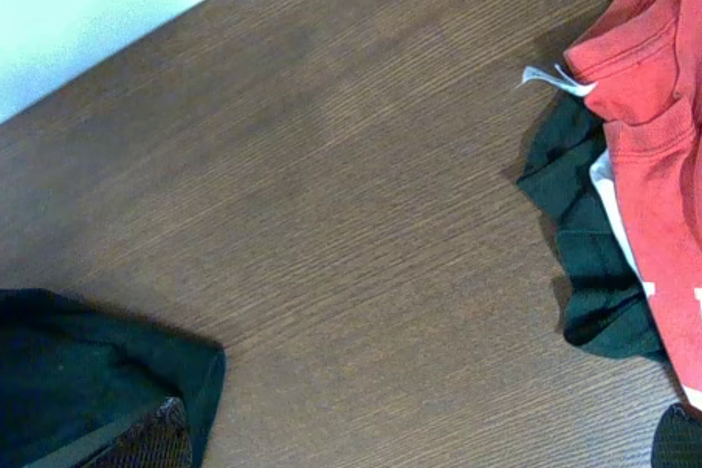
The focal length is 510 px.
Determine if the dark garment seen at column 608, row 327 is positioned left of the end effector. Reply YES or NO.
NO.
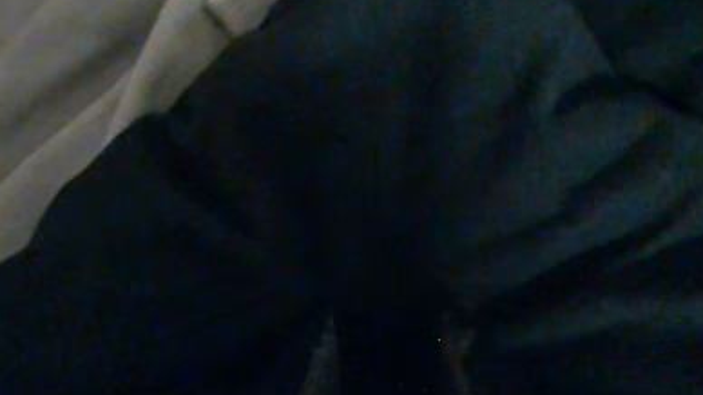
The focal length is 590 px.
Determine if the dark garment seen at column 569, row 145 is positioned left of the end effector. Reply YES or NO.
NO.
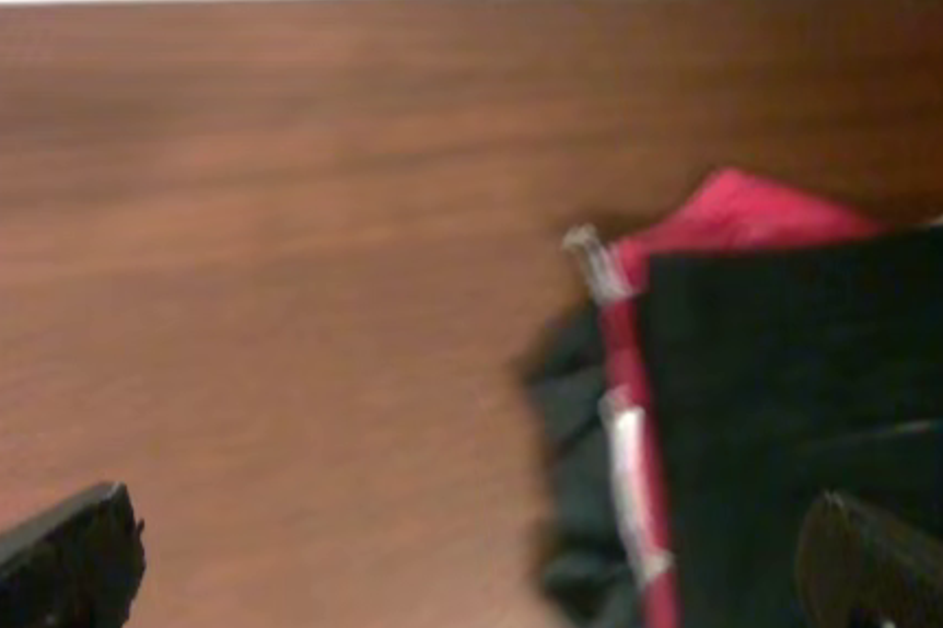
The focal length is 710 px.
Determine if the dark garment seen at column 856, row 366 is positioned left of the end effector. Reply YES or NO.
NO.
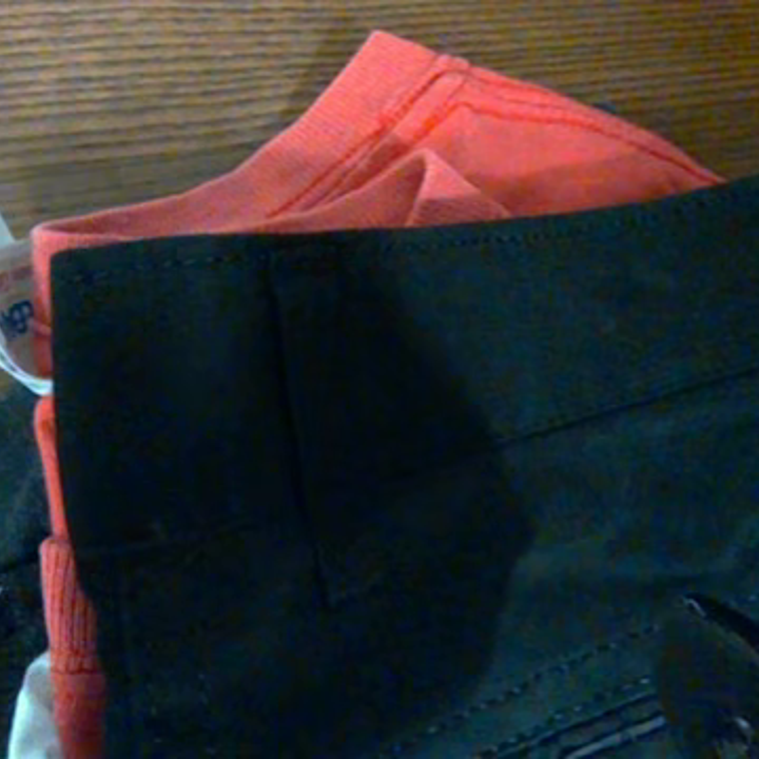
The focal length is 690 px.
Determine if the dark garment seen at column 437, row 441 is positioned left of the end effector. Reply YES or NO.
NO.
